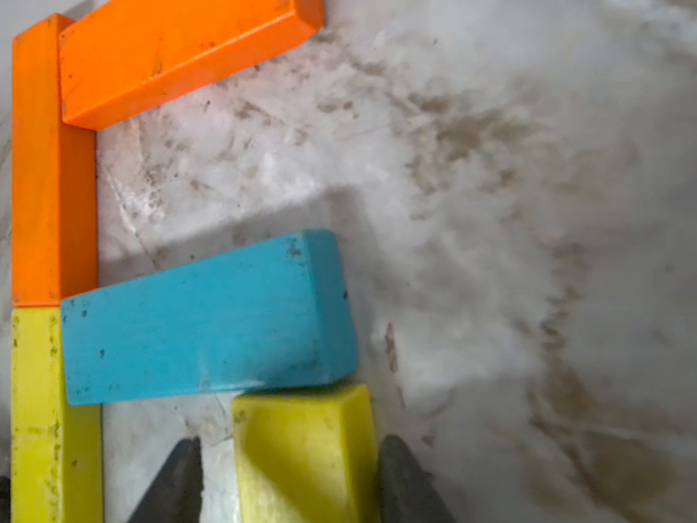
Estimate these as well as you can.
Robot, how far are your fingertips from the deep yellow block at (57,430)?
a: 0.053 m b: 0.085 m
b

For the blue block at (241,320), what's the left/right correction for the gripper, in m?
0.012 m to the left

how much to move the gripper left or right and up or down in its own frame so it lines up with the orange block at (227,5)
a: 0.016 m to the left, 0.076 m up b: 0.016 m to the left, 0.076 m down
a

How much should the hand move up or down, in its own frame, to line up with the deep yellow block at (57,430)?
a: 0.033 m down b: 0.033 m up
a

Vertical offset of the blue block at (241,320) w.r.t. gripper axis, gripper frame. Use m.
0.018 m up

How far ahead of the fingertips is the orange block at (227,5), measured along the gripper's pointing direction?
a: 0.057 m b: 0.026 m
a

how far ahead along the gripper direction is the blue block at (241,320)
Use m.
0.019 m

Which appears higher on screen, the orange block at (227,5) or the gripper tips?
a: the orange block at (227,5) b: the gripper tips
a

